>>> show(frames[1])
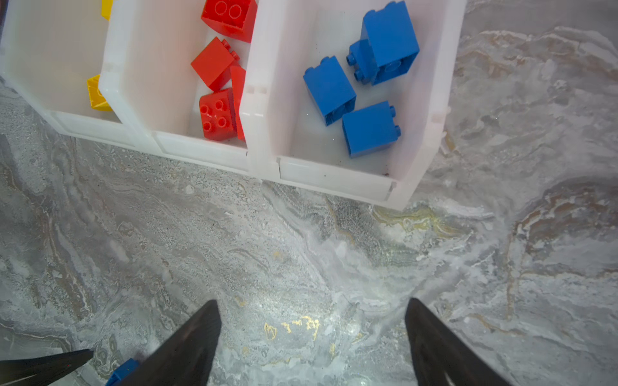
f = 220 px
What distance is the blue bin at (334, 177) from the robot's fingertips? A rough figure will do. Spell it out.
Ten centimetres.
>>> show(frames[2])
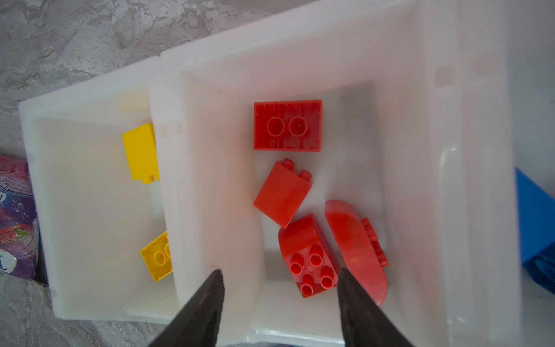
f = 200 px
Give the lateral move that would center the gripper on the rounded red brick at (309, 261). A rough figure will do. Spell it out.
Right by two centimetres.
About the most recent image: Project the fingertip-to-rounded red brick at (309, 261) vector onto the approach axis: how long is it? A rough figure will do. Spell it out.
Three centimetres.
